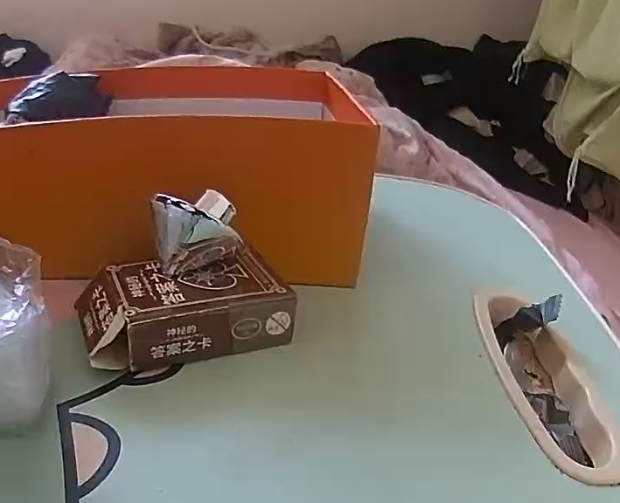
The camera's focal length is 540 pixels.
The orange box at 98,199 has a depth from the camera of 18.6 centimeters.
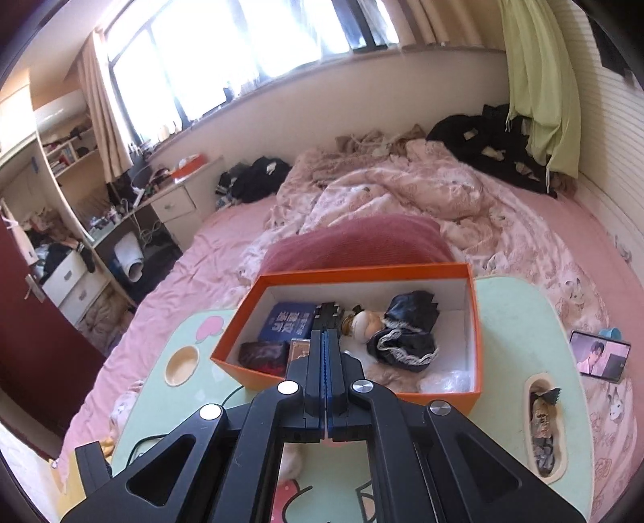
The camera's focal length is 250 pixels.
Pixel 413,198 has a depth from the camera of 60.3 centimeters.
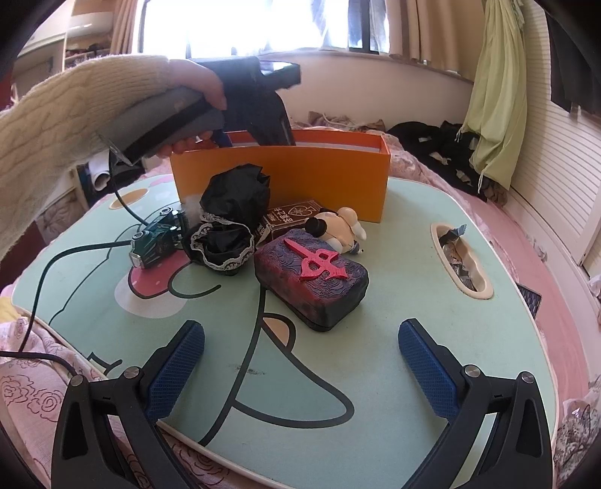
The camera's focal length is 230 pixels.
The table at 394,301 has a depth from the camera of 13.5 centimeters.
